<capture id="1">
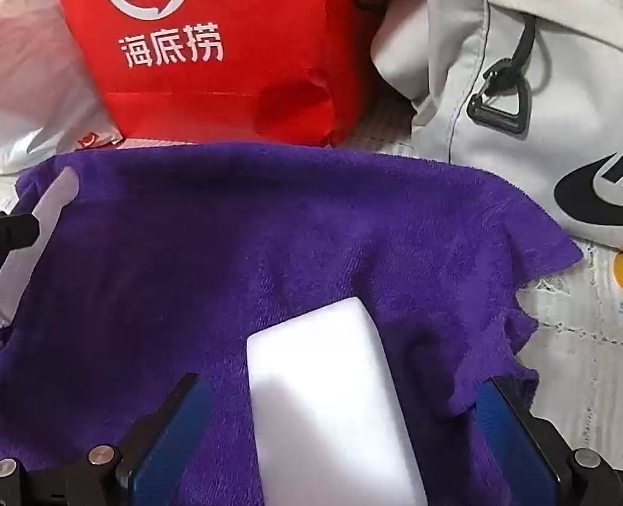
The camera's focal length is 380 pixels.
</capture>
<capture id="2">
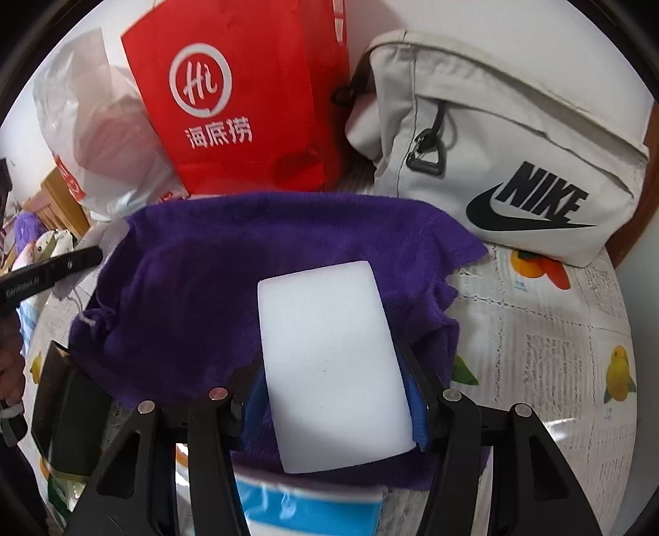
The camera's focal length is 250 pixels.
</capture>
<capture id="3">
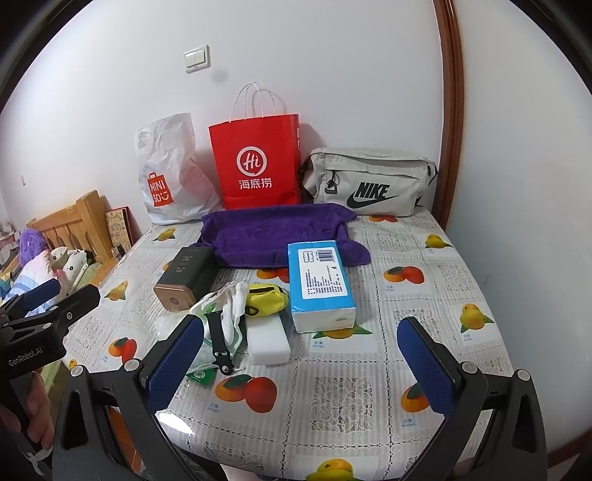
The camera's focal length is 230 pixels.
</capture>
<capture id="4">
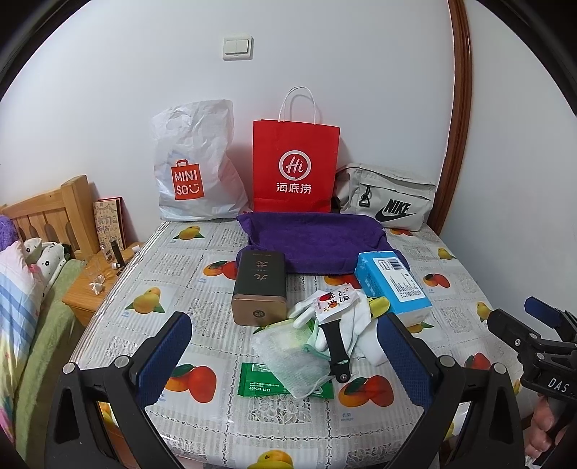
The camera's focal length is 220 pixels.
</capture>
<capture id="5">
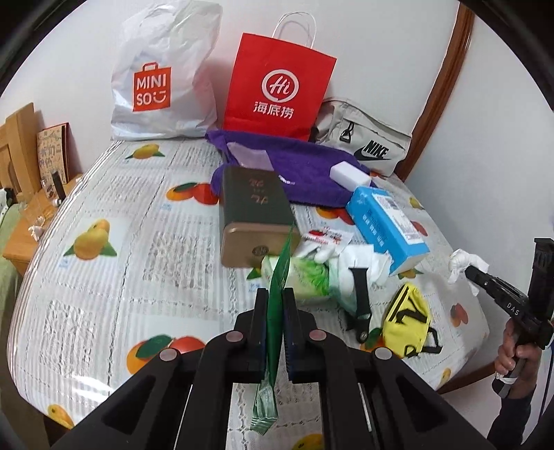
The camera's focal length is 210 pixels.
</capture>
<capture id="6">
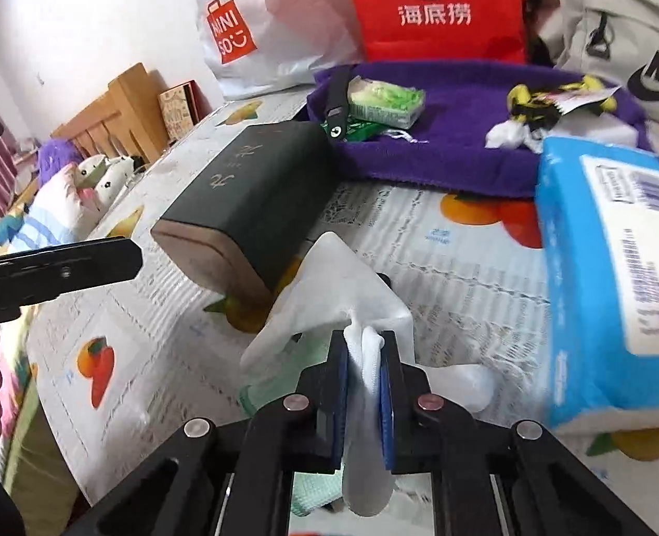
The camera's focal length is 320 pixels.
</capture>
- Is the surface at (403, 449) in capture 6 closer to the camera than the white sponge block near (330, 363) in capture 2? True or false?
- true
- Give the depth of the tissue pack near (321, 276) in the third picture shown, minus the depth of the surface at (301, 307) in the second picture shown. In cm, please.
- 23.2 cm
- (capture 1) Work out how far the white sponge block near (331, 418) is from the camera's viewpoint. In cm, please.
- 11.3 cm
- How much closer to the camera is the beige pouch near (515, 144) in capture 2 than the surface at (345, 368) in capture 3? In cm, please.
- 13.8 cm
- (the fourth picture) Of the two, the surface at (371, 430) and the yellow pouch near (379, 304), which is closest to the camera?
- the surface at (371, 430)
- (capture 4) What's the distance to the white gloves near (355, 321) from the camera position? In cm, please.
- 28.0 cm
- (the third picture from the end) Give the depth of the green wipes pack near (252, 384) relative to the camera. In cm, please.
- 24.9 cm
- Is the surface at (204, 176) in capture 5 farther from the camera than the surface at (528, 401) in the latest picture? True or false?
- true
